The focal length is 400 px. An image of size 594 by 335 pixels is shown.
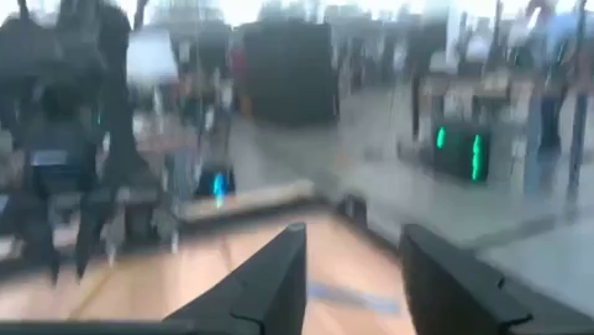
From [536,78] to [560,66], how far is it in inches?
9.33

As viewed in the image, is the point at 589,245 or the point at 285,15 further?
the point at 285,15

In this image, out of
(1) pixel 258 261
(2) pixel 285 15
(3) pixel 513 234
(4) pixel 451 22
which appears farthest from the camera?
(2) pixel 285 15

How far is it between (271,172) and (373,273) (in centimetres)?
329.0

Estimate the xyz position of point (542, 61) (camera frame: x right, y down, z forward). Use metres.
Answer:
(2.346, -1.014, 3.697)

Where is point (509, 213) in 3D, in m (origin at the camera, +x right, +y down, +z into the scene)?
(1.649, 0.354, 2.991)

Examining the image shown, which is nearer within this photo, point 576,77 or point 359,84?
point 576,77

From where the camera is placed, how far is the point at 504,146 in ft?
11.84

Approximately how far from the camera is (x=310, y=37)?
4945 mm

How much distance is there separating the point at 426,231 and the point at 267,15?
16.546ft

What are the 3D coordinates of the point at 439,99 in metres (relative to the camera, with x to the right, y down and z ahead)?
(1.526, -0.727, 4.224)

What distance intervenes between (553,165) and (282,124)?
320.3cm

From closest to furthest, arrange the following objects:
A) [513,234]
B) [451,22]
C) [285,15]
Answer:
[513,234] < [451,22] < [285,15]

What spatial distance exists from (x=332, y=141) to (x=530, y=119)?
2.24 metres

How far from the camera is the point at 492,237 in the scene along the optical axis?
2648mm

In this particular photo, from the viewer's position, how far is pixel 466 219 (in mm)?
2960

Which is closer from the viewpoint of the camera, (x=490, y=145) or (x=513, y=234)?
(x=513, y=234)

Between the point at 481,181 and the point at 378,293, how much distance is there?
11.495ft

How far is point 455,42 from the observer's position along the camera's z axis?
4.25 metres

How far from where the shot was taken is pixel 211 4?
15.571 ft

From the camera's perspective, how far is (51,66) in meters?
0.38

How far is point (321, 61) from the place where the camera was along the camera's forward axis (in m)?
5.05

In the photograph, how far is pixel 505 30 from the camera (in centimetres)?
386.6
